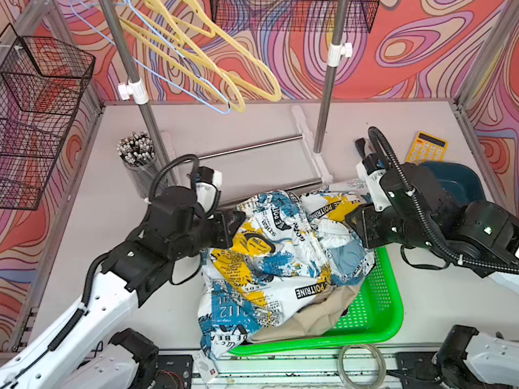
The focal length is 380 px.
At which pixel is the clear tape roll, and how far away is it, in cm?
(343, 377), 73.2 cm
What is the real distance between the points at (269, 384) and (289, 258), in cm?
24.4
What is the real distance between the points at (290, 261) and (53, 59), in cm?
77.2
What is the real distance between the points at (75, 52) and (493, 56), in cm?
110.8
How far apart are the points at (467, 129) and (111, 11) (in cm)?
108.9
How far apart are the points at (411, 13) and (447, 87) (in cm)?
33.1
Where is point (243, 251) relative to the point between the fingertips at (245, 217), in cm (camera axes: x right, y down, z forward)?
-0.2, 5.8, -3.4
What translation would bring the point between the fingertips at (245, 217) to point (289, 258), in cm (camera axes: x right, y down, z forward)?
8.8, 7.8, -1.5
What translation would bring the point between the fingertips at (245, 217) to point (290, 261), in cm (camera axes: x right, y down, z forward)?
9.0, 8.8, -0.3
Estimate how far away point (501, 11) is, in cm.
102.6
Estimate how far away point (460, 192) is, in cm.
100.5
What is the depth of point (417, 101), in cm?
127.0
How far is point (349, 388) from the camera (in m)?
0.73
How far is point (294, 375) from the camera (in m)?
0.76
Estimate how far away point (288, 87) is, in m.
1.23
